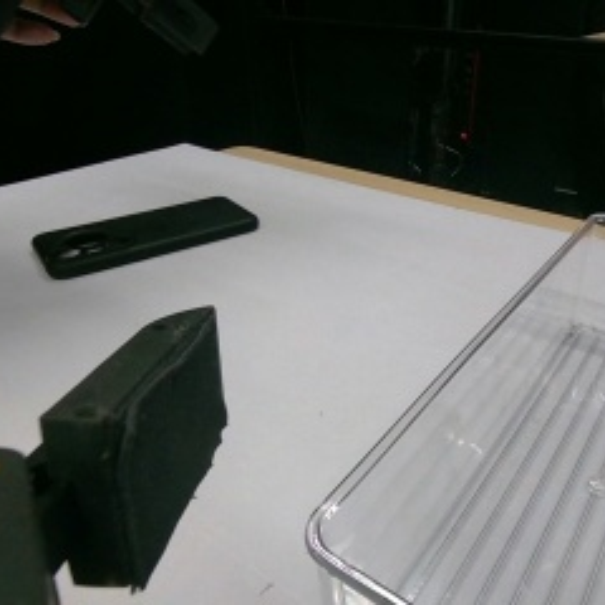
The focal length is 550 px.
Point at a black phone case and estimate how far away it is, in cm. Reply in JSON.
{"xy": [86, 248], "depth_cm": 40.6}
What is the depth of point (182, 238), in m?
0.428
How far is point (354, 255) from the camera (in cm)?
42.4
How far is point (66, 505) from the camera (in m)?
0.063
